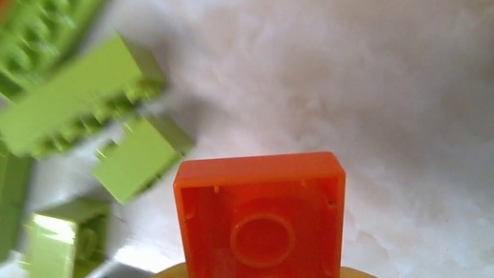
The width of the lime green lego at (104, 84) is 3 cm.
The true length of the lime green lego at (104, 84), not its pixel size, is 7 cm.
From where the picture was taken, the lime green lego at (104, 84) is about 14 cm away.
